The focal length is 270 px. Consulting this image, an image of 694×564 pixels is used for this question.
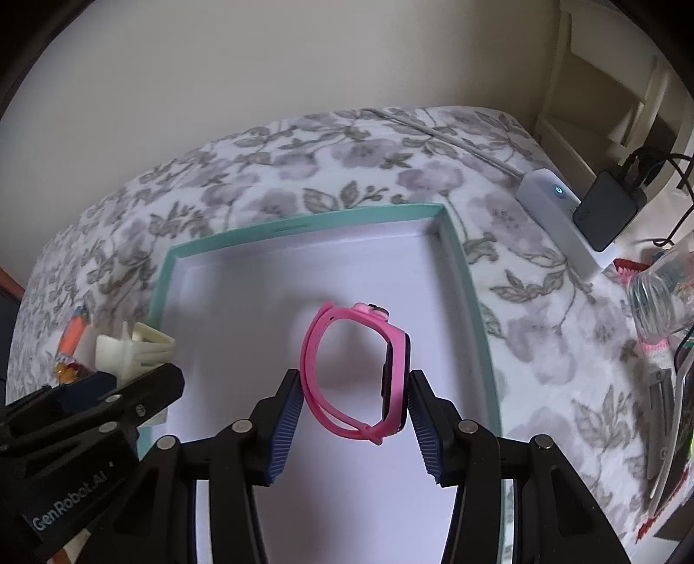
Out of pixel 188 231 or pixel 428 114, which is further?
pixel 428 114

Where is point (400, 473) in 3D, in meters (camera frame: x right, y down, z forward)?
(0.029, 0.098, 0.133)

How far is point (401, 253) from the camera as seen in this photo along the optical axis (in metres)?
0.194

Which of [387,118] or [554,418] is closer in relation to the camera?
[554,418]

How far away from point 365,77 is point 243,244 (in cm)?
30.5

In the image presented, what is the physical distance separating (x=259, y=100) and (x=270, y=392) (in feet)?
1.274

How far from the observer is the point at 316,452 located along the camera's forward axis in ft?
0.469

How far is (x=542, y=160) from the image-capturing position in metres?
0.240

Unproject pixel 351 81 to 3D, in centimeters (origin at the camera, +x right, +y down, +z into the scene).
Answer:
(0.0, -31.9, 28.1)

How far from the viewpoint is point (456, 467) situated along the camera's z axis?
62 millimetres

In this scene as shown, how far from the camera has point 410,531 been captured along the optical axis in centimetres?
11.6

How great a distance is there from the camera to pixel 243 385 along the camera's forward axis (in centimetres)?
16.5

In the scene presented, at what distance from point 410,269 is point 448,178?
0.389 ft

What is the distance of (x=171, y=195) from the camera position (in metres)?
0.272

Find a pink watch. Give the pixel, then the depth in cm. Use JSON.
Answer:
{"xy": [360, 369], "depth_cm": 16.2}

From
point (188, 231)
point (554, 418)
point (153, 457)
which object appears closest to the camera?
point (153, 457)

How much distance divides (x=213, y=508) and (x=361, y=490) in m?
0.115

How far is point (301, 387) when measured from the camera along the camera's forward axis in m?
0.110
